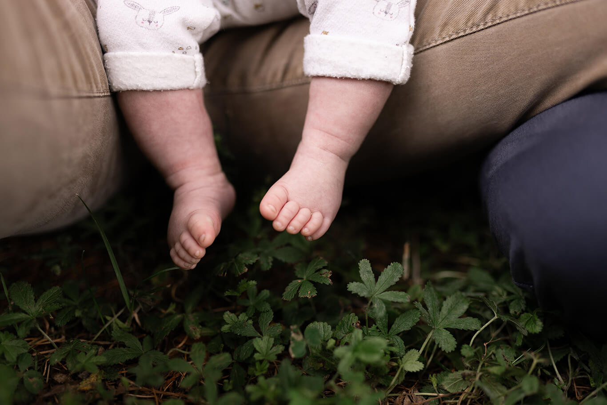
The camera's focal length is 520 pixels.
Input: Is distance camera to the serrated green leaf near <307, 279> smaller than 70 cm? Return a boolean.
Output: true
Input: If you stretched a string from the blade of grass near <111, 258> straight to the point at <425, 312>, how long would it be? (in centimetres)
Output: 27
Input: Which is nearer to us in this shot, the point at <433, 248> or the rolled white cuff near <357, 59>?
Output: rolled white cuff near <357, 59>
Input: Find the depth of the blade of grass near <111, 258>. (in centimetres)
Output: 44
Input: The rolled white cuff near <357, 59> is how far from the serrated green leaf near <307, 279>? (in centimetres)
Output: 19
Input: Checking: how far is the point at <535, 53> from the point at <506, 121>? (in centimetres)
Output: 6
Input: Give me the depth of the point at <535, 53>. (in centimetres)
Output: 44
